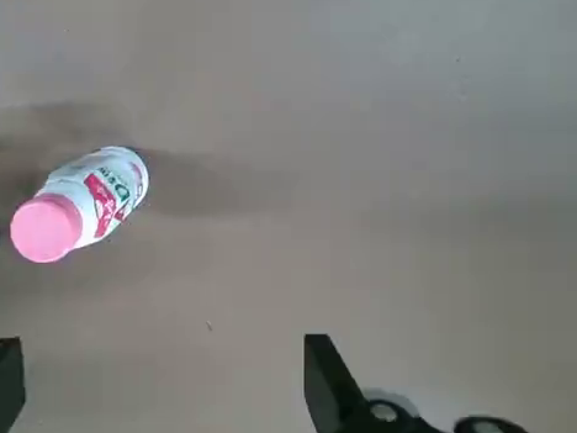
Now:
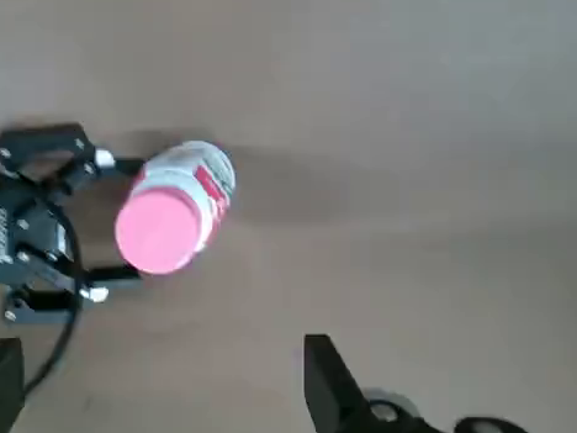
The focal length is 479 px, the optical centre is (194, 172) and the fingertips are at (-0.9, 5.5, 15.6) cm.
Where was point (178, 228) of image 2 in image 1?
[56, 229]
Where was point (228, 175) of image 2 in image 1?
[132, 177]
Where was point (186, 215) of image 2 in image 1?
[64, 219]
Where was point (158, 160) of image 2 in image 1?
[63, 169]
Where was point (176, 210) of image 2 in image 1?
[55, 215]
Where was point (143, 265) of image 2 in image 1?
[28, 255]
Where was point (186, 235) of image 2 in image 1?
[64, 234]
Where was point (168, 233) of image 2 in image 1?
[48, 233]
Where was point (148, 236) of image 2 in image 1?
[33, 234]
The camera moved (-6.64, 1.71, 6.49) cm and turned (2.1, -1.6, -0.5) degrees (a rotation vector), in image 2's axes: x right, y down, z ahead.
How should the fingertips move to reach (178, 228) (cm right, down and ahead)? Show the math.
In image 1: (56, 229)
Lens distortion: small
Without the rotation = (56, 229) rotated by (-2.1, 1.6, 0.5) degrees = (69, 245)
Shift in x = 69 - 178 = -109 px
Pixels from centre = 69 - 194 = -125 px
Depth = (focal length * move right - pixels from centre * move ahead) / shift = (479 * (-6.64) - (-125) * 6.49) / (-109) = (-3180.56 - (-811.25)) / (-109) = -2369.31 / (-109) = 21.7 cm
Right of the camera = (x - centre x) * depth / focal length = (178 - 194) * 21.7 / 479 = -0.7 cm
Down from the camera = (y - centre y) * depth / focal length = (228 - 172) * 21.7 / 479 = 2.5 cm
Offset = (right, down, depth) - fingertips = (-0.7, 2.5, 21.7) - (-0.9, 5.5, 15.6) = (0.2, -3.0, 6.1) cm
Between the fingers? no
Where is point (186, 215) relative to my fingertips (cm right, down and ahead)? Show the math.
In image 1: (64, 219)
Lens distortion: small
Without the rotation = (64, 219) rotated by (-2.1, 1.6, 0.5) degrees = (77, 235)
Shift in x = 77 - 186 = -109 px
Pixels from centre = 77 - 194 = -117 px
Depth = (focal length * move right - pixels from centre * move ahead) / shift = (479 * (-6.64) - (-117) * 6.49) / (-109) = (-3180.56 - (-759.33)) / (-109) = -2421.23 / (-109) = 22.2 cm
Right of the camera = (x - centre x) * depth / focal length = (186 - 194) * 22.2 / 479 = -0.4 cm
Down from the camera = (y - centre y) * depth / focal length = (215 - 172) * 22.2 / 479 = 2.0 cm
Offset = (right, down, depth) - fingertips = (-0.4, 2.0, 22.2) - (-0.9, 5.5, 15.6) = (0.5, -3.5, 6.6) cm
Between the fingers? no
